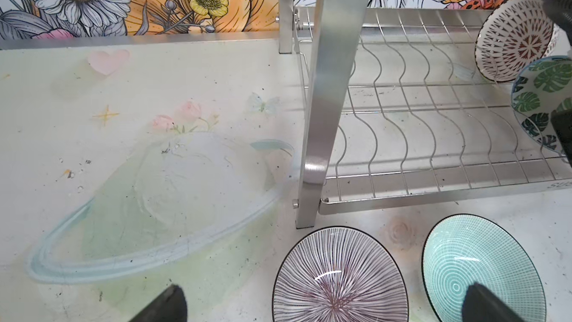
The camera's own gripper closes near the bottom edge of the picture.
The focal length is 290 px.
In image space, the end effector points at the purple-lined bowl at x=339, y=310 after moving down.
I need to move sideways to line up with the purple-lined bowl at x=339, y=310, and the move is 1.5 centimetres to the right.
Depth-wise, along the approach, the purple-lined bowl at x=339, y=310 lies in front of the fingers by 11.7 centimetres.
